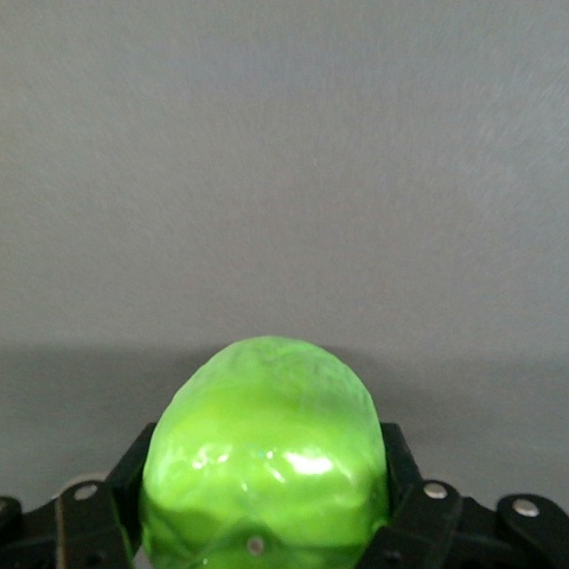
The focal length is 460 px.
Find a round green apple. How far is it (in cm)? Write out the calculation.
Pixel: (264, 468)
Edges: (148, 452), (383, 452)
Apparent span = 383 − 148 = 235 px
Real span ≈ 6.5 cm
Depth = focal length × real span / apparent span = 460 × 6.5 / 235 = 12.7 cm
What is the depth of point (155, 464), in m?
0.121
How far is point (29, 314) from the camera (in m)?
0.186
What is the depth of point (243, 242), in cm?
17.9
